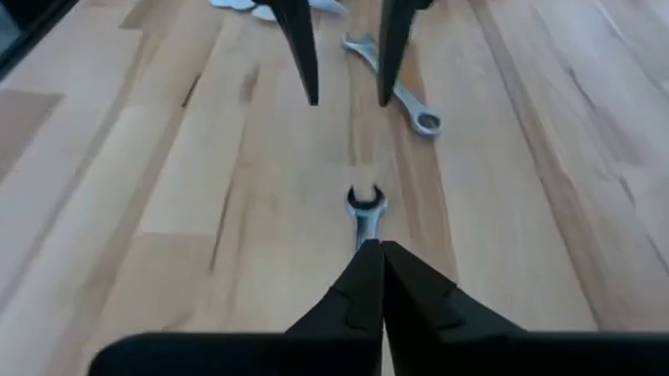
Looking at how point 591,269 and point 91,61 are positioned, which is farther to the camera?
point 91,61

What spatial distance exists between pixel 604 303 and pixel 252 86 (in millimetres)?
273

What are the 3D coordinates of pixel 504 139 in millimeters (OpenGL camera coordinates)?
(125, 36, -271)

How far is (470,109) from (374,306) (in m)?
0.257

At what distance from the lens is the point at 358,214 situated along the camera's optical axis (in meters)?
0.224

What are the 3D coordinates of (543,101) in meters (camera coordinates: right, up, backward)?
(0.172, 0.071, -0.302)

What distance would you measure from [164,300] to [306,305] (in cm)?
7.0

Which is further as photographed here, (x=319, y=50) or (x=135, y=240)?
(x=319, y=50)

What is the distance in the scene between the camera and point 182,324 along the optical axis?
179 mm

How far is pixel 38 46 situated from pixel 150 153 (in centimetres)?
17.2

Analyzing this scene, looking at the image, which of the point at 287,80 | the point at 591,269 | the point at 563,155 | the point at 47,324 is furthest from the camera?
the point at 287,80

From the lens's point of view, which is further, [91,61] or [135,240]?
[91,61]

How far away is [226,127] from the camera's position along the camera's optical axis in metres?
0.266

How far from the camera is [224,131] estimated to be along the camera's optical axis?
264 millimetres

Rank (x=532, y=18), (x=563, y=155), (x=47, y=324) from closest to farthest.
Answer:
(x=47, y=324), (x=563, y=155), (x=532, y=18)

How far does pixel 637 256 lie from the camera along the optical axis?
0.212 metres

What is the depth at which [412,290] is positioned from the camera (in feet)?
0.243

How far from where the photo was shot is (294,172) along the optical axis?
243 mm

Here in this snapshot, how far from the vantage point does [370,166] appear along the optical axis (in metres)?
0.249

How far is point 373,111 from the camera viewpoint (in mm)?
283

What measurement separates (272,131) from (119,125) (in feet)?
0.344

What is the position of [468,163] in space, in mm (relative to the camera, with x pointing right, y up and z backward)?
(92, 17, -254)

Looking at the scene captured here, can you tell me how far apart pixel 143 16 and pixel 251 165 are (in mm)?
220
